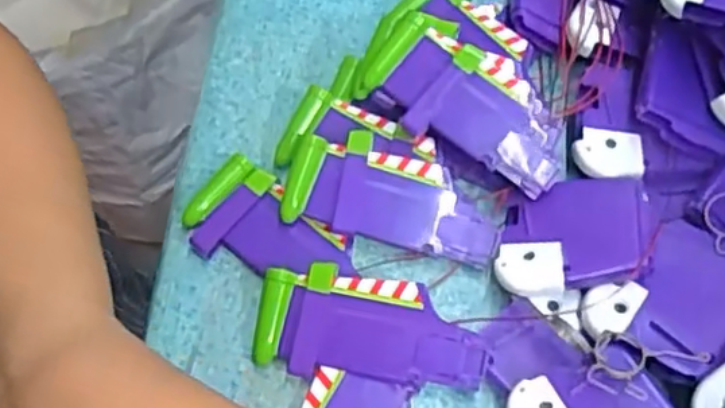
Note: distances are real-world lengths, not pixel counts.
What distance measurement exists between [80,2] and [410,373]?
0.694 metres

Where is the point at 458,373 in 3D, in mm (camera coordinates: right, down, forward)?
(37, 64, 311)

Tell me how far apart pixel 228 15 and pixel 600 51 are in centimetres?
17.8

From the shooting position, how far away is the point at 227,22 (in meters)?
0.401

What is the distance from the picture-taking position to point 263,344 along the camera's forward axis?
0.331 metres

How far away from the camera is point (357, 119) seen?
0.363m

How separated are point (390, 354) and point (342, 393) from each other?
2.4cm

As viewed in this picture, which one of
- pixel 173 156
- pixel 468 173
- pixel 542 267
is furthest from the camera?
pixel 173 156

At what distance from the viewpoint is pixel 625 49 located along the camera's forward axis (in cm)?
36.0

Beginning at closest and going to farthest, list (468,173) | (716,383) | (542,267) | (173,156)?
1. (716,383)
2. (542,267)
3. (468,173)
4. (173,156)

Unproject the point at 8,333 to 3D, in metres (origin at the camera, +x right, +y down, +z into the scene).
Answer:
(-0.107, 0.039, 0.252)

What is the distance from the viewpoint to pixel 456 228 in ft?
1.111

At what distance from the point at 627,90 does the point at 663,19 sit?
0.113ft

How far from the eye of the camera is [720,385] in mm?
288

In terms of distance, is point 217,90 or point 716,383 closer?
point 716,383

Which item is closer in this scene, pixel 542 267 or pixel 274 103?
pixel 542 267

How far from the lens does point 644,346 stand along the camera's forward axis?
0.991 ft

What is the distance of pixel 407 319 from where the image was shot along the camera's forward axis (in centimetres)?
32.1

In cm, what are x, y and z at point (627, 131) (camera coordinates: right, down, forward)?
(11.1, -3.1, 34.2)

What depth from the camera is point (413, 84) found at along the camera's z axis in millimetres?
342

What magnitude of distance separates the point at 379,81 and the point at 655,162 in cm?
12.1

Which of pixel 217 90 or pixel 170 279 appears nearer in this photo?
pixel 170 279
